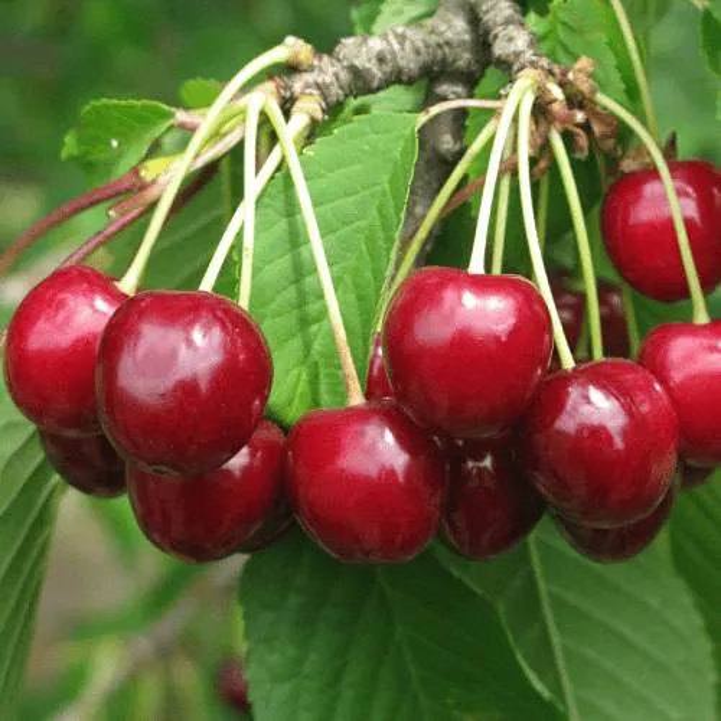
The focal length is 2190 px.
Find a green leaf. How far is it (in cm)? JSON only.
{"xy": [352, 251], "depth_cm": 29.7}
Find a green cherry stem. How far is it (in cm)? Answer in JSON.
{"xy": [317, 251], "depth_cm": 28.8}
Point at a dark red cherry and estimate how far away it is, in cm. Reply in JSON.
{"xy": [182, 381], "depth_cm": 26.6}
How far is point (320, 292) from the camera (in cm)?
29.6
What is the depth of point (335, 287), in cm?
29.5
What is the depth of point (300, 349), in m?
0.294
